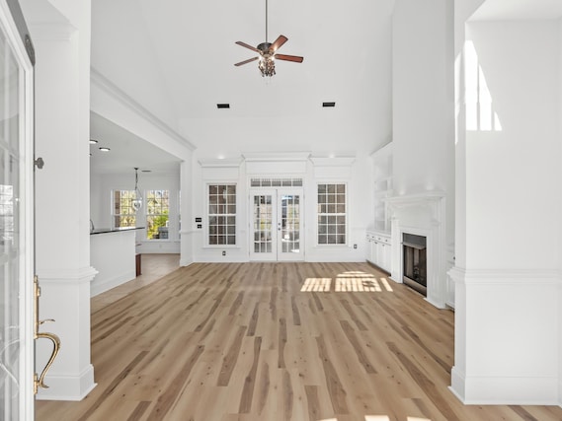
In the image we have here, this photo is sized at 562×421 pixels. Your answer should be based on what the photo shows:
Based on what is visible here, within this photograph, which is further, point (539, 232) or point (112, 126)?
point (112, 126)

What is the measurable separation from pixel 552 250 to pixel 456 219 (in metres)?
0.61

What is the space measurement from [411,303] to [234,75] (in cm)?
610

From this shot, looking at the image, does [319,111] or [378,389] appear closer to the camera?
[378,389]

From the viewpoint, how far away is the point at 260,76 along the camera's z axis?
722 centimetres

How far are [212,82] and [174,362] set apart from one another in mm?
6570

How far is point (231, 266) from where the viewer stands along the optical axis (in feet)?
24.1

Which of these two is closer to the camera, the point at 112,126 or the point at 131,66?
the point at 112,126

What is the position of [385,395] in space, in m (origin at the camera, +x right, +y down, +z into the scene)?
(0.71, 1.27, 2.10)

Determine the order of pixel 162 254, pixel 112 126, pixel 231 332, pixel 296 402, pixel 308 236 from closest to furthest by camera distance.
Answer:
pixel 296 402 → pixel 231 332 → pixel 112 126 → pixel 308 236 → pixel 162 254

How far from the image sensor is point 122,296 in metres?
4.62

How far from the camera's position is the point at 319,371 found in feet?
7.95

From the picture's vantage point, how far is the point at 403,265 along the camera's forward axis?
5.51 m

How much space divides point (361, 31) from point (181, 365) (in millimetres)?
6807

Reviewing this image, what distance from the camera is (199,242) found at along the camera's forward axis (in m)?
7.98

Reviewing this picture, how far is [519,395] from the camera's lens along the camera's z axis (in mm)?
2054

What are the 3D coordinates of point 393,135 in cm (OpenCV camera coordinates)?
(209, -140, 572)

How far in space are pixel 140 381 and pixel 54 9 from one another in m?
2.58

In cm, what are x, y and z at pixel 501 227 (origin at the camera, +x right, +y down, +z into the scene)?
(148, 11, 208)

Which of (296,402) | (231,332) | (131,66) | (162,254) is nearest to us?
(296,402)

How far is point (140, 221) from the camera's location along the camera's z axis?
414 inches

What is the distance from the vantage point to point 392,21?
6.00 meters

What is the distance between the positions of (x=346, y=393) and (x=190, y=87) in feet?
24.3
